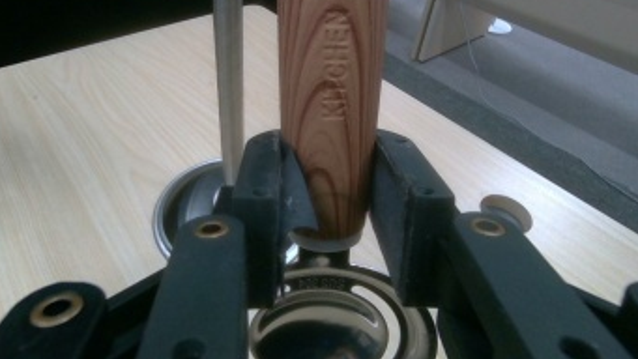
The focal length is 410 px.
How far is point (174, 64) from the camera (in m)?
0.559
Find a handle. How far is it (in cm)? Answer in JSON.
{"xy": [333, 71], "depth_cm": 8.8}
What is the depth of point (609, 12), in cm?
122.9
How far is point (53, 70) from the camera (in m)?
0.531
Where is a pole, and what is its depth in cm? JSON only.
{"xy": [227, 42], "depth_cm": 27.4}
